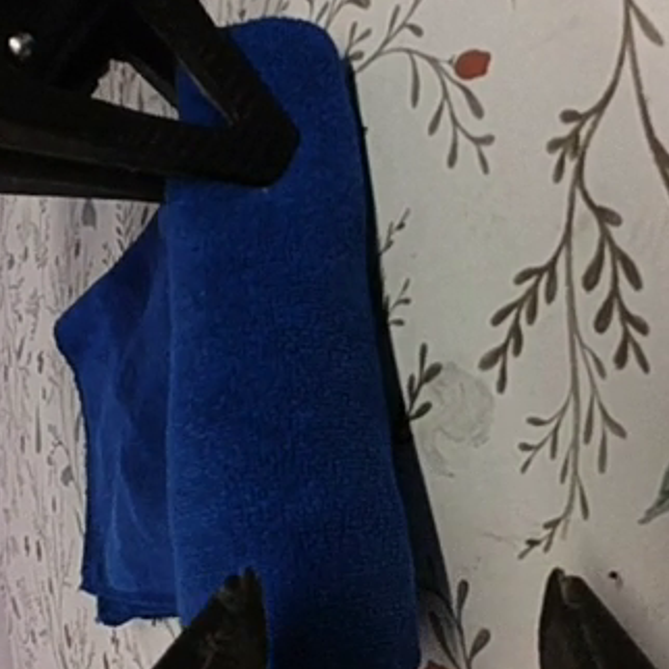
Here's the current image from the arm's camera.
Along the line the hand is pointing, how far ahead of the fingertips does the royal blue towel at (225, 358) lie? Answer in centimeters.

The royal blue towel at (225, 358): 5.1 centimeters.

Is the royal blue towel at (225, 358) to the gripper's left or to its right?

left

